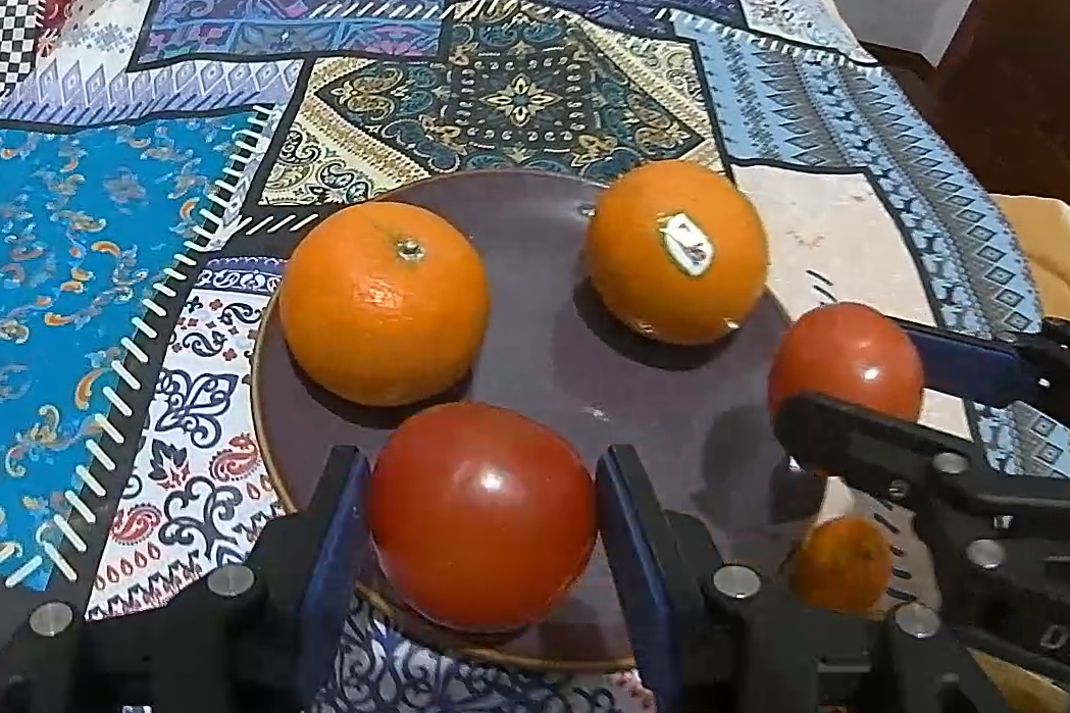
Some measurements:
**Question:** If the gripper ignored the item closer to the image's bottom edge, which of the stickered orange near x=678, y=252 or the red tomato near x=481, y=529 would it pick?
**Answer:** the stickered orange

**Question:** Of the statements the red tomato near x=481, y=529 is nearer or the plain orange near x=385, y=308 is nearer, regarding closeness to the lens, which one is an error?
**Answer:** the plain orange is nearer

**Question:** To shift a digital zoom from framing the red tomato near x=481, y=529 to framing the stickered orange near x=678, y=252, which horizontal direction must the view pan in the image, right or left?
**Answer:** right

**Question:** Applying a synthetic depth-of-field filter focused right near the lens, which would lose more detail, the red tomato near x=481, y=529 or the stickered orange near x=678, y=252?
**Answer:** the stickered orange

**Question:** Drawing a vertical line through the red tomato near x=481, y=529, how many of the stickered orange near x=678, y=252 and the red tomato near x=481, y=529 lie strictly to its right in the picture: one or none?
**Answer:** one

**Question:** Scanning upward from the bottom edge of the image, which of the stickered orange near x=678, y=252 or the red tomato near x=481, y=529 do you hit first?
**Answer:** the red tomato

